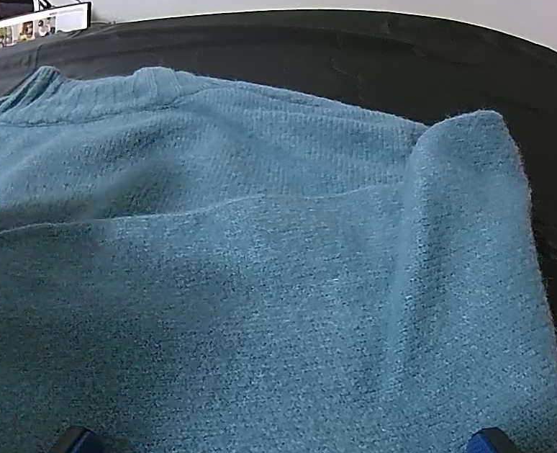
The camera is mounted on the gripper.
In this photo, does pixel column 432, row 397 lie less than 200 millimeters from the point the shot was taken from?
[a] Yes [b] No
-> a
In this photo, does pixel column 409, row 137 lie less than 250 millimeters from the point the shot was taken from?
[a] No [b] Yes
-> b
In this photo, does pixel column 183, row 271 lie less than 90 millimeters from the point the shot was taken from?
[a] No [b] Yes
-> a
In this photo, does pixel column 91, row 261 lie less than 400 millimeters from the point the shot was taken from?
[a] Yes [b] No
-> a
